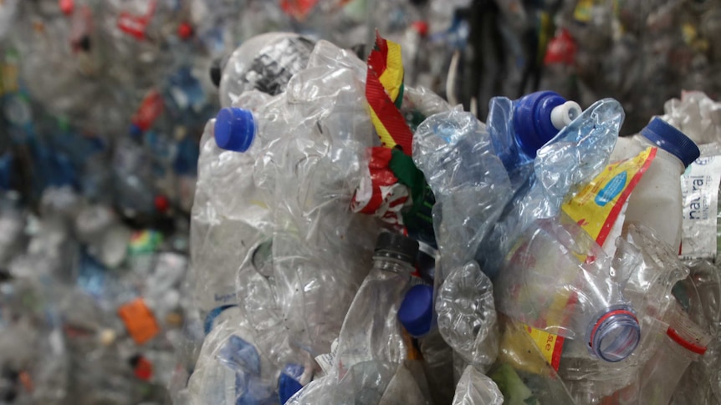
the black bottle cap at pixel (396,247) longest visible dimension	3.0 cm
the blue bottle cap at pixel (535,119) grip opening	4.4 cm
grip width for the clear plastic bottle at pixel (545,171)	6.9 cm
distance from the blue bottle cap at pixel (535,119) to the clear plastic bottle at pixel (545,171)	3.9 cm
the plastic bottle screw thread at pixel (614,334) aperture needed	2.8 cm
